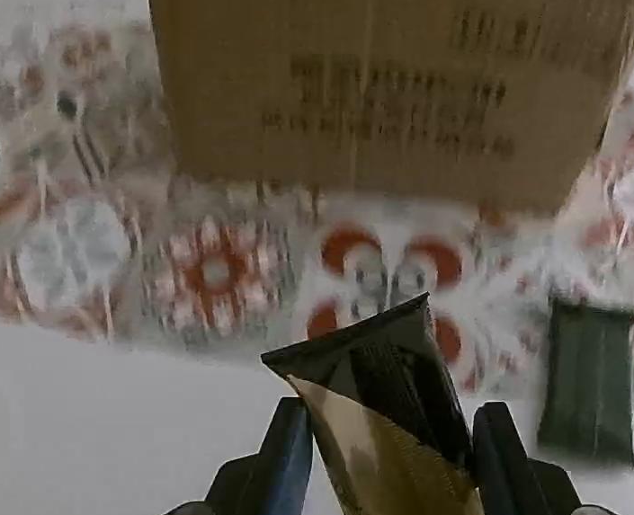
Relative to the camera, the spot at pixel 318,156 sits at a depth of 29.4 centimetres.
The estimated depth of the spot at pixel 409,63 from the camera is 23.7 centimetres.
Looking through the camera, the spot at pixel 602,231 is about 30.9 centimetres away.
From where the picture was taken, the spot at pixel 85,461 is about 22.8 centimetres away.
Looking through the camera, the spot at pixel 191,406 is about 24.6 centimetres away.
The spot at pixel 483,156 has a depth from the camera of 27.9 centimetres.
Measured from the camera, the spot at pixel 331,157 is 29.5 centimetres away.
